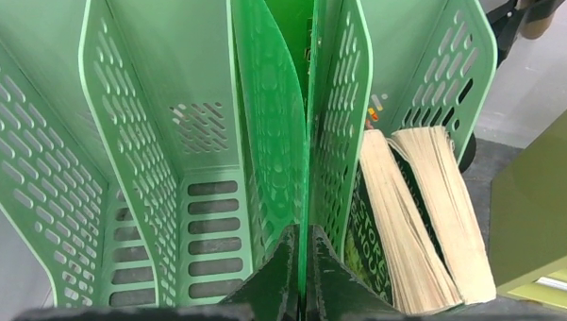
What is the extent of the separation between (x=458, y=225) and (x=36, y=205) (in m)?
0.309

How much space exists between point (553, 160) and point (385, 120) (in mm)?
166

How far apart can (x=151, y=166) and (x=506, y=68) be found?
417 mm

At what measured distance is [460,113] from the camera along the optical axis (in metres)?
0.288

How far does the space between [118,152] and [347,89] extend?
0.160 m

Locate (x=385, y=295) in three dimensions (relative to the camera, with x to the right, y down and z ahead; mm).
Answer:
(67, 90, 261)

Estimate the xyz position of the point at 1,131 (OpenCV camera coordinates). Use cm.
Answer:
(-18.9, -1.9, 28.6)

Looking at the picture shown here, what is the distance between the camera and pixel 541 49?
0.446m

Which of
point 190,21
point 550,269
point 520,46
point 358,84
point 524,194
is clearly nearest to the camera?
point 358,84

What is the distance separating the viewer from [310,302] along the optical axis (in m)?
0.080

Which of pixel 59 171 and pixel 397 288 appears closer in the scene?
pixel 397 288

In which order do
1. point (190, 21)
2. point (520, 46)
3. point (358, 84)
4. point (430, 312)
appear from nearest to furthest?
point (430, 312) → point (358, 84) → point (190, 21) → point (520, 46)

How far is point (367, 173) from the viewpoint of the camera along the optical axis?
0.280 metres

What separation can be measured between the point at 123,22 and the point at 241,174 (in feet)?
0.781

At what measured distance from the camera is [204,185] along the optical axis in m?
0.490

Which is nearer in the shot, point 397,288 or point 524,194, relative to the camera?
point 397,288

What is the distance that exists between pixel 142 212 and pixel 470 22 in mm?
274

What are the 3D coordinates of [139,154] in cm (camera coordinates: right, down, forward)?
(-11.1, -0.4, 32.4)

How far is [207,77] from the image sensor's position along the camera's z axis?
35.3 cm

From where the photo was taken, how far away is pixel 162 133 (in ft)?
1.352

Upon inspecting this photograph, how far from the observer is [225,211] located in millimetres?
473

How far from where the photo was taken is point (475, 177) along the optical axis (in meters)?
0.513

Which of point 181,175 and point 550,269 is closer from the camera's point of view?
point 550,269
